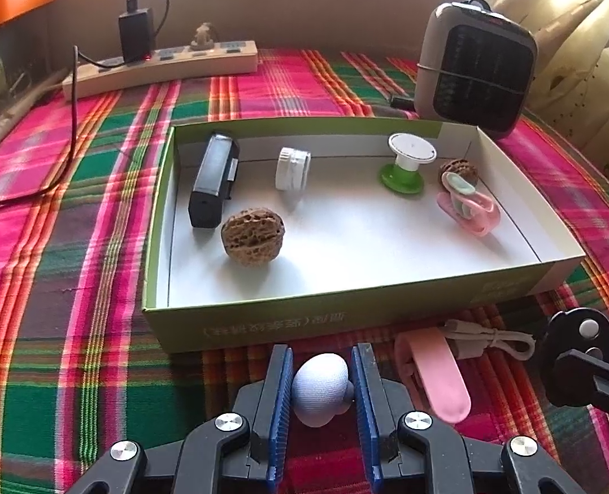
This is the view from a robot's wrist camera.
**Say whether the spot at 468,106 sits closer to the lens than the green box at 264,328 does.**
No.

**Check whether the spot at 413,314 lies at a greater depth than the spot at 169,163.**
No.

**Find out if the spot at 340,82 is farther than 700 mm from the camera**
No.

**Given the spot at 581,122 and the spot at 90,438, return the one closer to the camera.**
The spot at 90,438 is nearer the lens.

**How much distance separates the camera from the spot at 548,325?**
Somewhere near 127 mm.

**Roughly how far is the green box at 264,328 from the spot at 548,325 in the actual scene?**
Around 128 mm.

